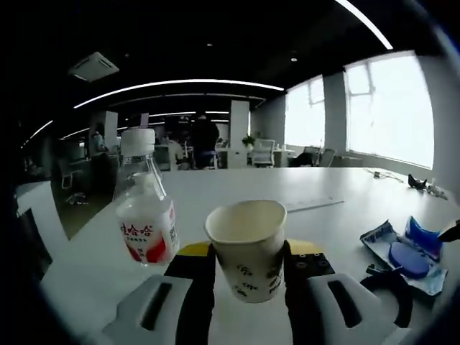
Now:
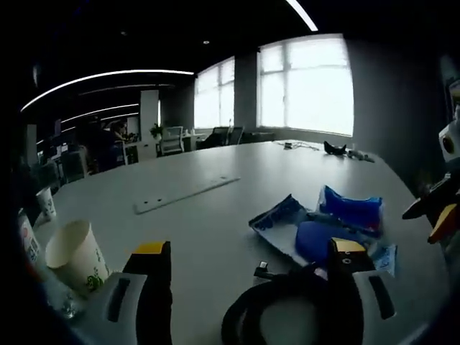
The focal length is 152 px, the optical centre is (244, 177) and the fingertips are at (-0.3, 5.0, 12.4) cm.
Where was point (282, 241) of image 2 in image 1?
[381, 252]
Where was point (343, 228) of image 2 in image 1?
[418, 251]
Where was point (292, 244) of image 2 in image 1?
[387, 256]
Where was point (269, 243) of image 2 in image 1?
[374, 252]
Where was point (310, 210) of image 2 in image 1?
[399, 234]
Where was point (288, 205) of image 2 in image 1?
[386, 228]
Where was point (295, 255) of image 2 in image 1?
[389, 262]
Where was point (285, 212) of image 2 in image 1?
[384, 233]
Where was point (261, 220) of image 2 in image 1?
[369, 236]
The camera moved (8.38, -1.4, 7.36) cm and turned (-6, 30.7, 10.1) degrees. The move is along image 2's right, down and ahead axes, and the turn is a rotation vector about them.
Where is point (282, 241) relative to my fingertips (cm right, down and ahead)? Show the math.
Match in image 1: (381, 252)
Lens distortion: too large to triangulate
Depth by eye ≈ 18.8 cm
Right of the camera ≈ 5.1 cm
Down from the camera ≈ 8.6 cm
From the fingertips = (right, down, depth) − fingertips = (5.1, 8.6, 18.8) − (-0.3, 5.0, 12.4) = (5.4, 3.6, 6.4) cm
Between the fingers? no
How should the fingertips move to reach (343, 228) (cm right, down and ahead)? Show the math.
Match in image 1: (418, 251)
Lens distortion: too large to triangulate
Depth by eye ≈ 19.9 cm
Right of the camera ≈ 16.1 cm
Down from the camera ≈ 8.2 cm
From the fingertips = (right, down, depth) − fingertips = (16.1, 8.2, 19.9) − (-0.3, 5.0, 12.4) = (16.4, 3.2, 7.5) cm
Between the fingers? no
